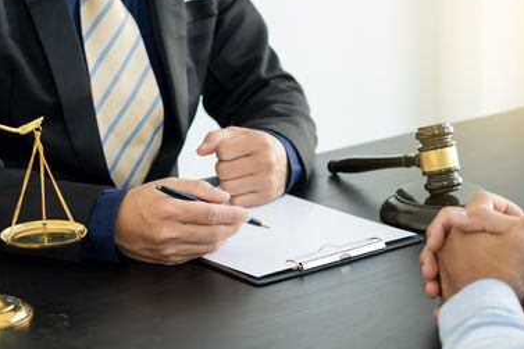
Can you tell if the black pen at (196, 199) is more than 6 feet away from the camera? No.
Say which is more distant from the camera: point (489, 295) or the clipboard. clipboard
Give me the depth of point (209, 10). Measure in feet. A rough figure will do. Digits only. 6
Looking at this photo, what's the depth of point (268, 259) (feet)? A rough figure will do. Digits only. 4
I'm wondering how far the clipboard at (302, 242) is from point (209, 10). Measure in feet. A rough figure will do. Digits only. 2
